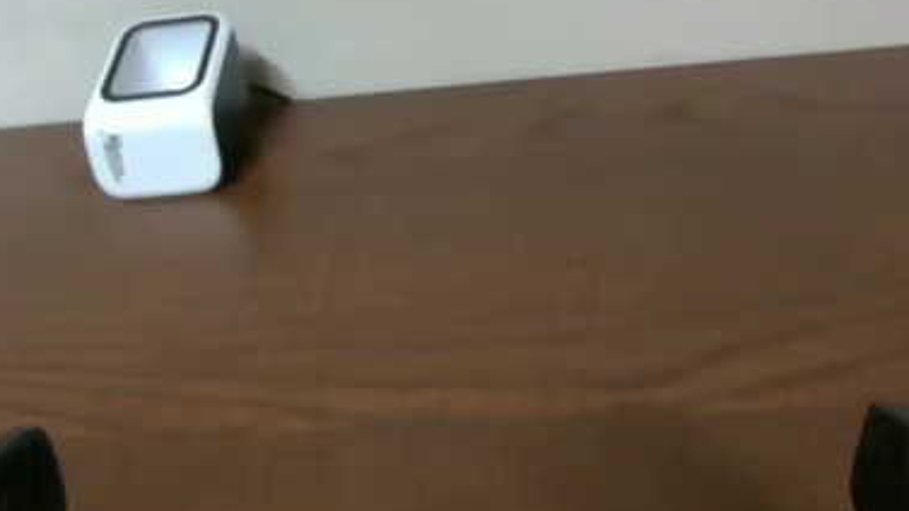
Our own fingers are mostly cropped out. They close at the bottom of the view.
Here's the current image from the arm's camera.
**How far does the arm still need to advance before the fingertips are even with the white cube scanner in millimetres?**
377

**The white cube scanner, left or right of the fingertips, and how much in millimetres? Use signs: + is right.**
-172

